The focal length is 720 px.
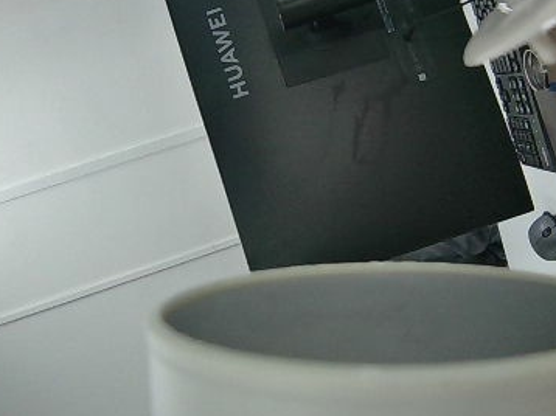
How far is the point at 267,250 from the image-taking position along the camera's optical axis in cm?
76.3

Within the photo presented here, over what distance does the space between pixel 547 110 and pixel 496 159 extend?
106mm

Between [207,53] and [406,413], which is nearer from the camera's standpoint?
[406,413]

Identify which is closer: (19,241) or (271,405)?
(271,405)

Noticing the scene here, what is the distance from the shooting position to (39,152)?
256.0 cm

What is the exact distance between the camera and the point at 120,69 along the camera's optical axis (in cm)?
251.5

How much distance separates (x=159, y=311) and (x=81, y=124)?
2.521 m

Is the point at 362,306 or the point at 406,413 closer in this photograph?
the point at 406,413

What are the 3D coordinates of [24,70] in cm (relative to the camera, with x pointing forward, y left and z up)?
(249.0, 86.4, 47.1)

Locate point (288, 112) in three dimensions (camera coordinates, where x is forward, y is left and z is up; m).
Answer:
(0.773, -0.011, 0.103)

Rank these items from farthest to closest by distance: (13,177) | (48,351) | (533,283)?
(48,351), (13,177), (533,283)

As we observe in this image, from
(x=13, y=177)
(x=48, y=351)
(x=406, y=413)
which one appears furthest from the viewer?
(x=48, y=351)

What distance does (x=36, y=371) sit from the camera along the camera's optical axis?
2763mm

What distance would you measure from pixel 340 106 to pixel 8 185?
81.32 inches

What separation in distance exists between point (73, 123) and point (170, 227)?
500mm

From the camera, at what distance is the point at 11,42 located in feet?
8.086

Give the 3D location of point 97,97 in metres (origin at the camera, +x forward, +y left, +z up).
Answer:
(2.532, 0.628, 0.388)

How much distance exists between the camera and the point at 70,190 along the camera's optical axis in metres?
2.601

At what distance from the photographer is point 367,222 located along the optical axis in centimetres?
76.2

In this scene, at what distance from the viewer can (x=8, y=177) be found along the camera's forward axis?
101.22 inches

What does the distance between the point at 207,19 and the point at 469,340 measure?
685 mm

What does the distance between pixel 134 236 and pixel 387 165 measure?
2008 mm

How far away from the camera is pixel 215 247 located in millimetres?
2700
